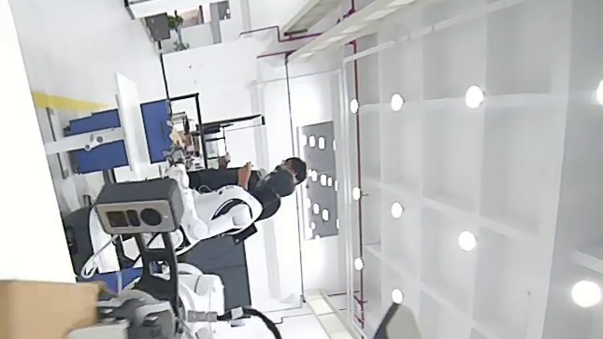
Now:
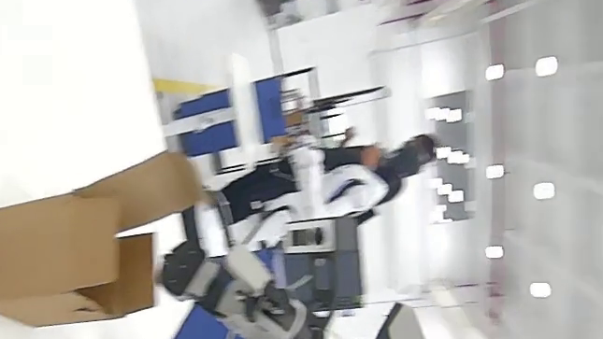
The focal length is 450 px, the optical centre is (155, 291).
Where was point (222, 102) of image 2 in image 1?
[112, 121]
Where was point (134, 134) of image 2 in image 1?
[17, 152]
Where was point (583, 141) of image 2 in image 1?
[427, 167]
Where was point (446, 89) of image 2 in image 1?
[315, 119]
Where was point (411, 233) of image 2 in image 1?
[289, 248]
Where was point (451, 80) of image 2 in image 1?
[319, 111]
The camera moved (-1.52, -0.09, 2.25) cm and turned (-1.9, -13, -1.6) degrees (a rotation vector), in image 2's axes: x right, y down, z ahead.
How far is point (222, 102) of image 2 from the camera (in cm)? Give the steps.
Match in image 1: (112, 121)
Lens distortion: small
Corrected for the turn = (112, 121) rotated by (1.9, 13, 1.6) degrees = (220, 103)
Disparity in x = 220 - 222 = -2 px, too small to triangulate
Estimated depth ~ 308.4 cm
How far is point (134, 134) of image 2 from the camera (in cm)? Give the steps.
Match in image 1: (17, 152)
Lens distortion: small
Corrected for the turn = (17, 152) rotated by (1.9, 13, 1.6) degrees = (126, 139)
Disparity in x = 126 - 134 = -8 px, too small to triangulate
Estimated depth ~ 69.3 cm
